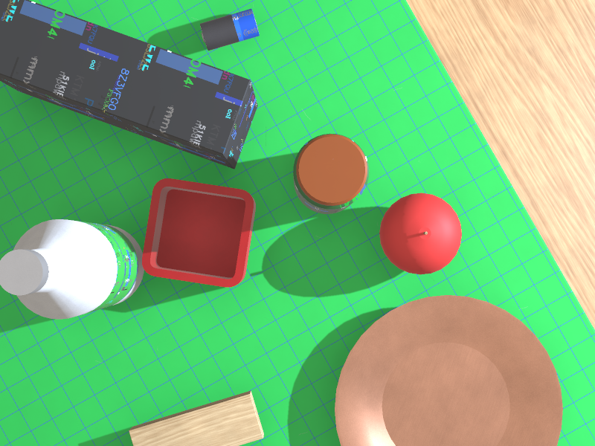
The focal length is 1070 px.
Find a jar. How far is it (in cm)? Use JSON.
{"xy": [330, 173], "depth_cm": 85.5}
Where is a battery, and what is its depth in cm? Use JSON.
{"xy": [229, 30], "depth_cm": 97.5}
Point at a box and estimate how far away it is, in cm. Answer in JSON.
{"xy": [125, 82], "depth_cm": 84.7}
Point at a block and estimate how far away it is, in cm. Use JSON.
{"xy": [204, 425], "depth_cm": 96.8}
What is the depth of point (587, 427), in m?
0.99
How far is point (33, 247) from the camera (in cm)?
76.5
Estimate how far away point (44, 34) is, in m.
0.85
